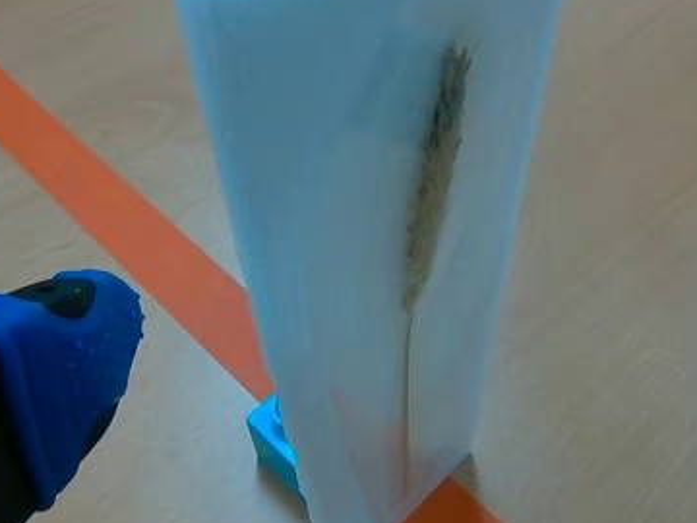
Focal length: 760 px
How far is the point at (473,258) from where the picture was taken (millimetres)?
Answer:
About 122 millimetres.
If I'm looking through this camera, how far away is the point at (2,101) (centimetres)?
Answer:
About 26.8 centimetres.
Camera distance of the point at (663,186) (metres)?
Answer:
About 0.240 metres.
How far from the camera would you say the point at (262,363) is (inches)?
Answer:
About 8.0 inches.
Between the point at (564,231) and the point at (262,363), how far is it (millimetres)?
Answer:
About 99 millimetres.
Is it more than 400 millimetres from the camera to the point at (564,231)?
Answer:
No.
